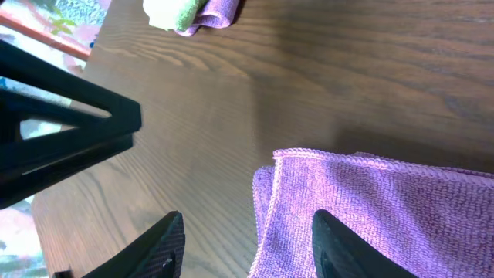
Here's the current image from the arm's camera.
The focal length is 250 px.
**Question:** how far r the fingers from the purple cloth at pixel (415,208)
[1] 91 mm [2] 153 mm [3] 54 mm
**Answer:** 1

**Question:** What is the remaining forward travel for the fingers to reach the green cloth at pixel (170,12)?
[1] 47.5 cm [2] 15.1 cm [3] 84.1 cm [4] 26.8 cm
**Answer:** 4

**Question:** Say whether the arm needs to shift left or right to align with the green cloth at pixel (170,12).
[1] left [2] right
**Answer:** 1

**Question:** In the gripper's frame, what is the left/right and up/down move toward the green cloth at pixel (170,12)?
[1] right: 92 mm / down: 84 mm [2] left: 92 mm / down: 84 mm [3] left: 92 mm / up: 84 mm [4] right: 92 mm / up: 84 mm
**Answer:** 3

